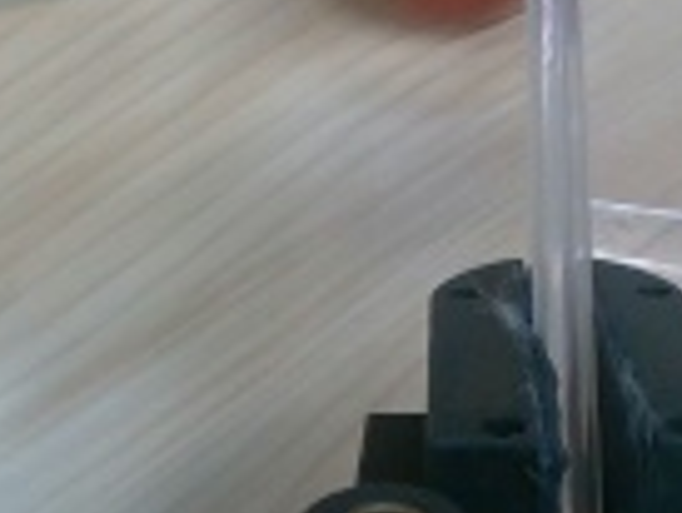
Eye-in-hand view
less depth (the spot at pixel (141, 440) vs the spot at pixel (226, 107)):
spot at pixel (141, 440)
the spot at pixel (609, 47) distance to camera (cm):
19
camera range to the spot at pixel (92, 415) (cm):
15
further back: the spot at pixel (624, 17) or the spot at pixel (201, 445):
spot at pixel (624, 17)
